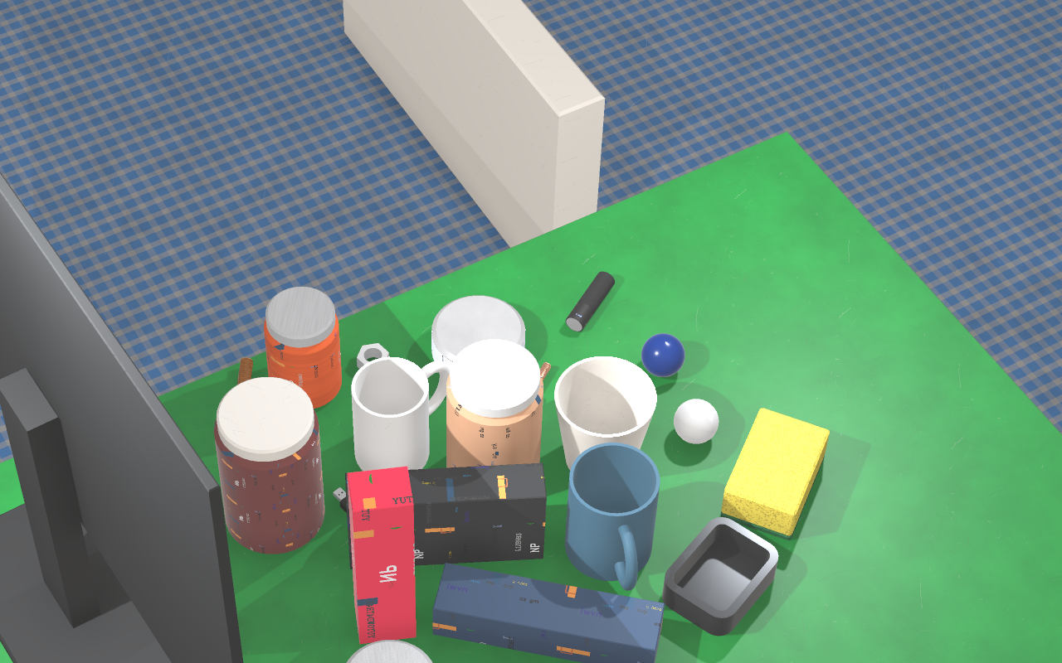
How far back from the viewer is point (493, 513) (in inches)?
74.67

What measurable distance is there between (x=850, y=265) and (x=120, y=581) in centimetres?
78.9

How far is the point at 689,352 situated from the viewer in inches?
82.87

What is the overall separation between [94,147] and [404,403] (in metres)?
1.673

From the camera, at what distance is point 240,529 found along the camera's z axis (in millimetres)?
1931

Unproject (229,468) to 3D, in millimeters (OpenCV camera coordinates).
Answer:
(-246, 112, 1867)

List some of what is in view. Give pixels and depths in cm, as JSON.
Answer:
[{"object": "sponge", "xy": [775, 473], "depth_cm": 196.9}, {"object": "cup", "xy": [603, 404], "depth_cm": 202.0}]

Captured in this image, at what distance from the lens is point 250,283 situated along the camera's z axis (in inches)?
133.24

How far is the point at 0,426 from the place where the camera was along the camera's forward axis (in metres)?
3.205

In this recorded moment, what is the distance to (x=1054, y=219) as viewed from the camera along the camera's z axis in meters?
3.513

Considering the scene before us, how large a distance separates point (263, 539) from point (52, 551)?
193mm

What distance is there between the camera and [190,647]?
64.36 inches

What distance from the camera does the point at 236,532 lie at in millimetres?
1940

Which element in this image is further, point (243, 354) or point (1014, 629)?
point (243, 354)

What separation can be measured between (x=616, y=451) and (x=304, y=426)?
0.264m

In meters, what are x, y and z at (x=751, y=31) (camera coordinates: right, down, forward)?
(0.362, -0.494, 3.761)

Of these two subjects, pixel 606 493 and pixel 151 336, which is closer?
pixel 606 493

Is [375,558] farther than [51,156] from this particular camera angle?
No
